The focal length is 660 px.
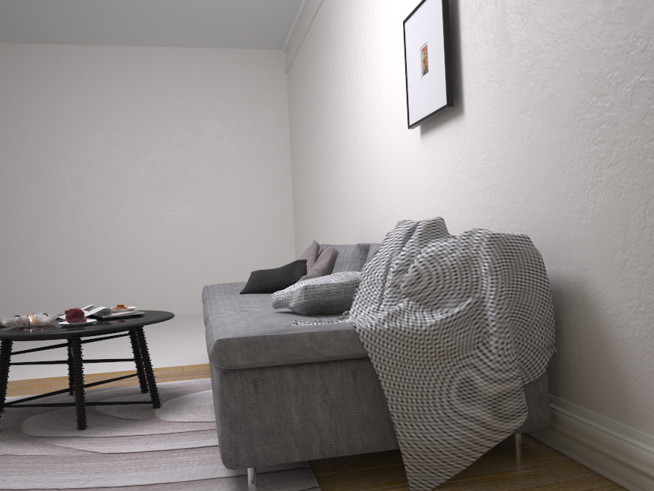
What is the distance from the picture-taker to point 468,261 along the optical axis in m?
2.12

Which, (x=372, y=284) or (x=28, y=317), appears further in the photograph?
(x=28, y=317)

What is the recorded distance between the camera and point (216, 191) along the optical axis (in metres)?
8.09

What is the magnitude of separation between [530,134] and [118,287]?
642cm

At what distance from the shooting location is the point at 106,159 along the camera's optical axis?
785 centimetres

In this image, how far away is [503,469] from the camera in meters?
2.09

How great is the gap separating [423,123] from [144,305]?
5.45 metres

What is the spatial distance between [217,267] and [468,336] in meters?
6.31

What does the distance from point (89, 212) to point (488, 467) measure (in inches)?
262

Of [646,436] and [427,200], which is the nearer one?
[646,436]

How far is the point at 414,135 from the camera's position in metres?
3.61

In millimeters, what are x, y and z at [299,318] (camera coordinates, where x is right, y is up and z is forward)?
(-111, -293, 2662)

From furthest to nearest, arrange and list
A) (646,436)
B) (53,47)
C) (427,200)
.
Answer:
(53,47)
(427,200)
(646,436)

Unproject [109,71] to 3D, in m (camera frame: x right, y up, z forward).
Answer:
(-2.54, 2.03, 7.86)

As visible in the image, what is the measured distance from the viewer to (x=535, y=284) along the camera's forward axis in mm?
2120

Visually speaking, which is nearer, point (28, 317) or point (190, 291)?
point (28, 317)

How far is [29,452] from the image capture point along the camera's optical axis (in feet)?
8.47

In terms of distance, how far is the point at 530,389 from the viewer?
83.8 inches

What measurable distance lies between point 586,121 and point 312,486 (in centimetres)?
141

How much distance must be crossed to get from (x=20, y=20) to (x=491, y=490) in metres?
6.90

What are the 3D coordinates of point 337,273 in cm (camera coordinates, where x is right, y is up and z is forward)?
(4, -12, 286)

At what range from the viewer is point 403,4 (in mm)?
3695

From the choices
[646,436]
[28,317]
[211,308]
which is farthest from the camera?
[211,308]
